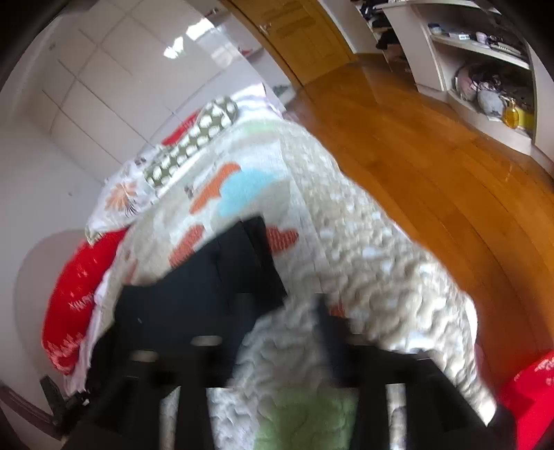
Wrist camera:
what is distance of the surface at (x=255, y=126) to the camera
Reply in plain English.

The distance from the camera to the surface at (x=255, y=126) is 18.4 inches.

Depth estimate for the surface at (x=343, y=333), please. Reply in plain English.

From the lens, the surface at (x=343, y=333) is about 3.3 inches away.

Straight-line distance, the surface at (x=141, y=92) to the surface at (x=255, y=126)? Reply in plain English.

The distance from the surface at (x=141, y=92) to the surface at (x=255, y=126) is 74.9 inches.

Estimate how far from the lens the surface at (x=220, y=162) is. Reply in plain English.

The distance between the camera and the surface at (x=220, y=162) comes out to 15.7 inches.

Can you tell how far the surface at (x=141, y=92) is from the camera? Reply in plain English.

The surface at (x=141, y=92) lies at roughly 51.9 inches from the camera.

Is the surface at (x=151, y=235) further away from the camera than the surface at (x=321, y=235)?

Yes.

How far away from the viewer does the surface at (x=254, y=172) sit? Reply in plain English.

The camera is separated from the surface at (x=254, y=172) by 12.0 inches.

